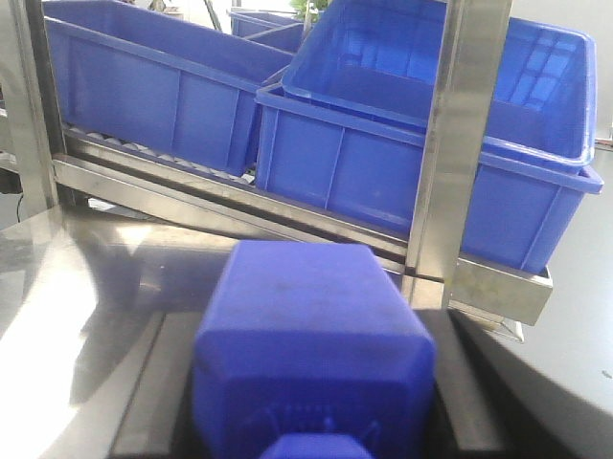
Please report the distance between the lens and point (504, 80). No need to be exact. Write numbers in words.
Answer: eighty-five centimetres
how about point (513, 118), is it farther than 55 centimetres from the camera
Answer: yep
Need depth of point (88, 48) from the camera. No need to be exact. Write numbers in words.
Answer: seventy-five centimetres
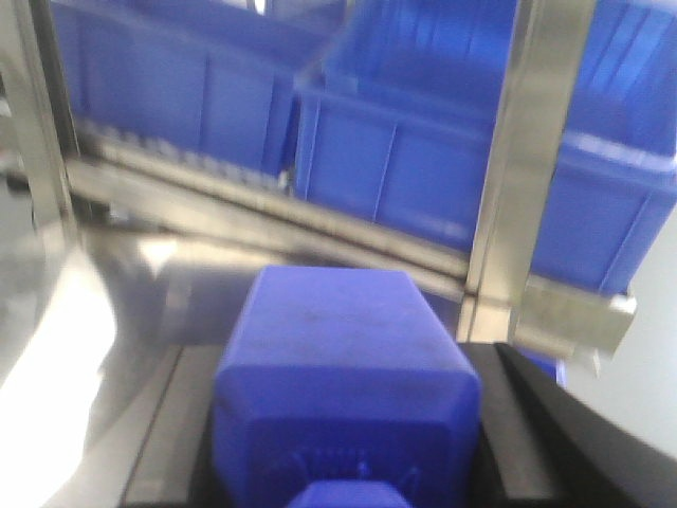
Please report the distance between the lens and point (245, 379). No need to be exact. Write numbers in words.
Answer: eight centimetres
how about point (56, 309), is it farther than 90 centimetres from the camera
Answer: nope
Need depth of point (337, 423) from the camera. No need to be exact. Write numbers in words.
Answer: eight centimetres
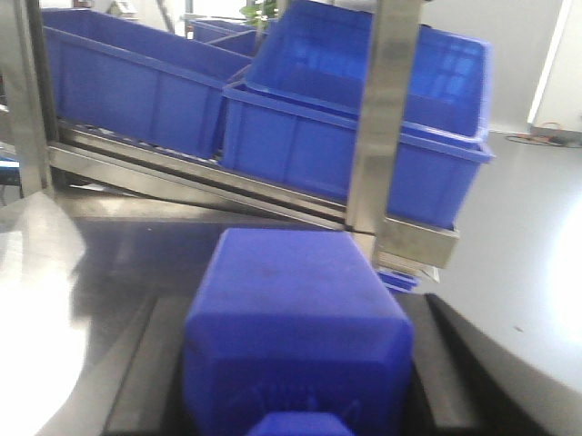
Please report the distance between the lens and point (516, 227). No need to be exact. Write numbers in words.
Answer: two hundred sixty-five centimetres
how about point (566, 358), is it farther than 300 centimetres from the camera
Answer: nope
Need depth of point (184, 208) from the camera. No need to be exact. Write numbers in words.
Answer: seventy-eight centimetres
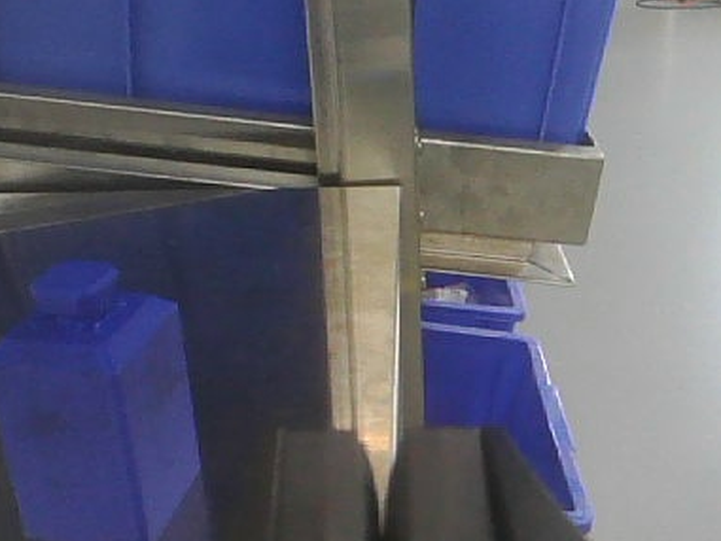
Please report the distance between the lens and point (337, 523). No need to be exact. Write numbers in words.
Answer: nine centimetres
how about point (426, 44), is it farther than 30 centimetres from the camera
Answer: yep
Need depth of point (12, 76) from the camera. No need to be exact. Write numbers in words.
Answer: sixty-three centimetres
